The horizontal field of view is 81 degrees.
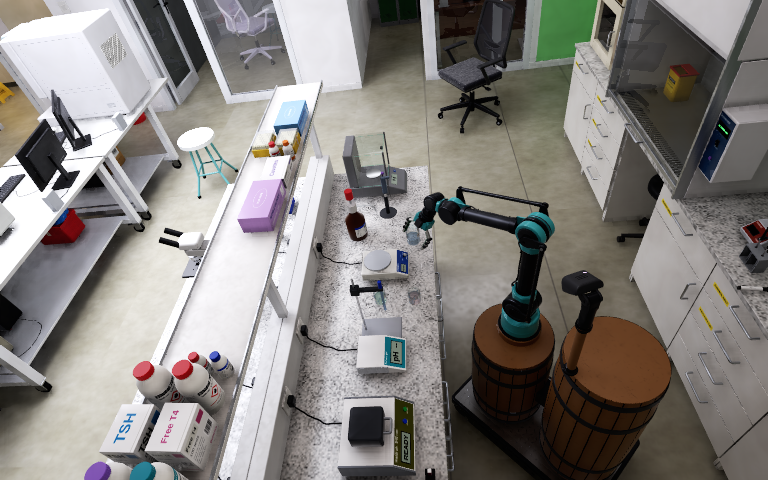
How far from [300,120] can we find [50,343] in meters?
2.850

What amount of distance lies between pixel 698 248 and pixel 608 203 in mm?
1205

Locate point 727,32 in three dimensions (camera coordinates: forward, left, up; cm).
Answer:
(184.2, -140.6, 84.9)

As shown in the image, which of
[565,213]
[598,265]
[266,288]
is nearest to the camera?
[266,288]

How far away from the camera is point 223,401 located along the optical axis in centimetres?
117.2

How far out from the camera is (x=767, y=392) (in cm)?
180.4

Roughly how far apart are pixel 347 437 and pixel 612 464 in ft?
3.843

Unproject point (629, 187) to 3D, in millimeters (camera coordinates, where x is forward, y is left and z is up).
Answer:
(3250, -1773, 379)

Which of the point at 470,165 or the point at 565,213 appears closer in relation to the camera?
the point at 565,213

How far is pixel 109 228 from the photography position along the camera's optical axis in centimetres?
398.4

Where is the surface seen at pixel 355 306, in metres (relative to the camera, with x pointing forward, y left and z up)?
(2.121, 0.134, -0.313)

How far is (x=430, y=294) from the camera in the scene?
6.923ft

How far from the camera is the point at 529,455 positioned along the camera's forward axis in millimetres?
2247

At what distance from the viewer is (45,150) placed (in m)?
3.332

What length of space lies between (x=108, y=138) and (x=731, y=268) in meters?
4.516

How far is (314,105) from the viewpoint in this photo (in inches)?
88.36

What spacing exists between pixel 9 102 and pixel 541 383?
8579mm

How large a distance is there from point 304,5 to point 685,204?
14.289ft

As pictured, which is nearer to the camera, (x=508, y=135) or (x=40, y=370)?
(x=40, y=370)

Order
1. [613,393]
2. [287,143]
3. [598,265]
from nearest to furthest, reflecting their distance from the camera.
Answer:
[613,393] → [287,143] → [598,265]

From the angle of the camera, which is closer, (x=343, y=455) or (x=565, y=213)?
(x=343, y=455)

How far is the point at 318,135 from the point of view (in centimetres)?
499.4

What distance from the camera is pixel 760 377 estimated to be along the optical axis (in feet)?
6.029
